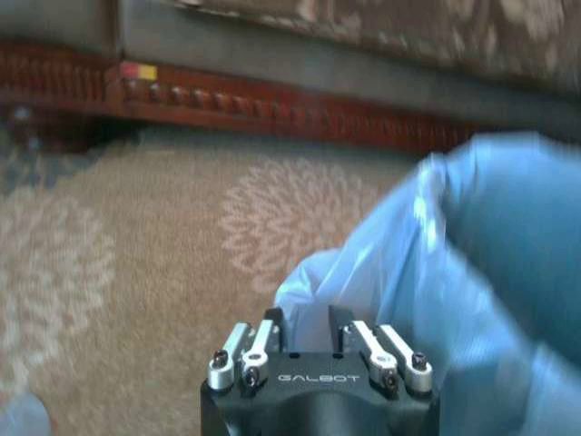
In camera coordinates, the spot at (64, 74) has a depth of 51 cm.
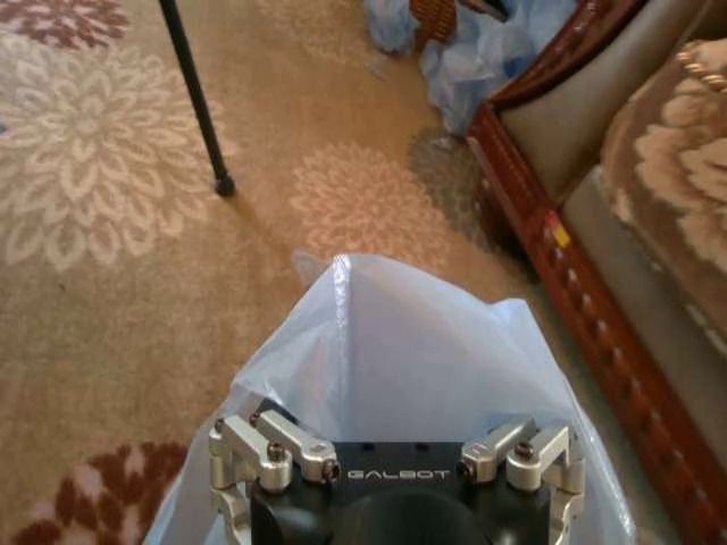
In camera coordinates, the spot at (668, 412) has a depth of 51 cm.
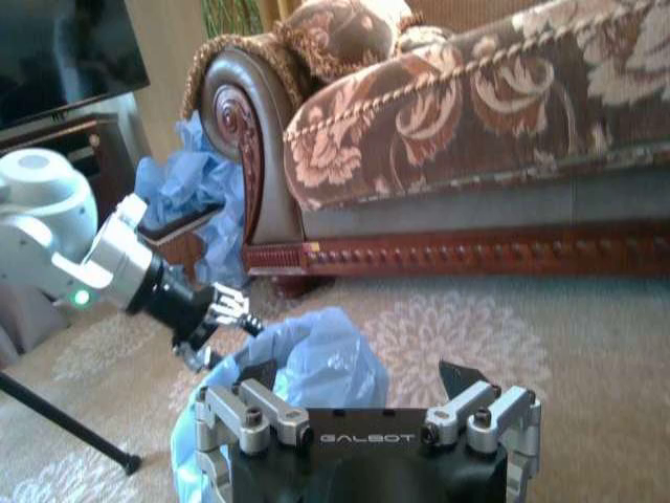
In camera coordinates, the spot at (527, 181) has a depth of 65 cm.
